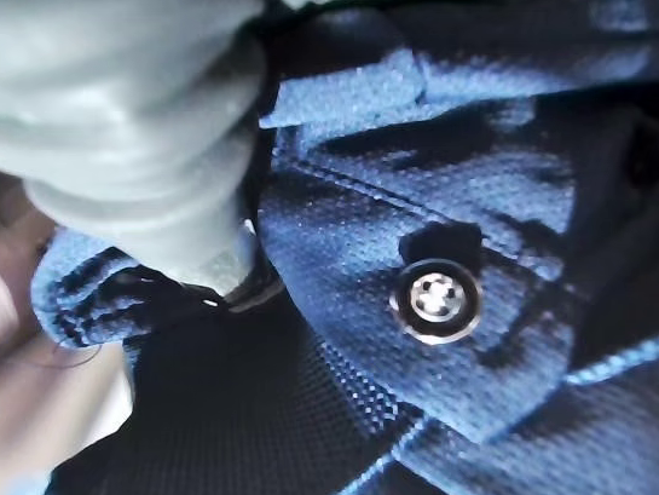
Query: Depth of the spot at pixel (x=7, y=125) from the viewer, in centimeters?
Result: 5.7 centimeters
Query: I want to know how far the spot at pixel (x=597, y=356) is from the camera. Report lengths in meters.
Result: 0.068 meters
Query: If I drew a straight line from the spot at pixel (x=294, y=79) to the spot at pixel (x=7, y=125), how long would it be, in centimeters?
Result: 4.8 centimeters
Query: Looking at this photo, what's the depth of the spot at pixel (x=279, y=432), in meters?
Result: 0.076 meters
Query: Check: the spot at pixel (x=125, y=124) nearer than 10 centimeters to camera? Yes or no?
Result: yes
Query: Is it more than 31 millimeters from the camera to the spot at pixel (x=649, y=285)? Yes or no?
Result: yes
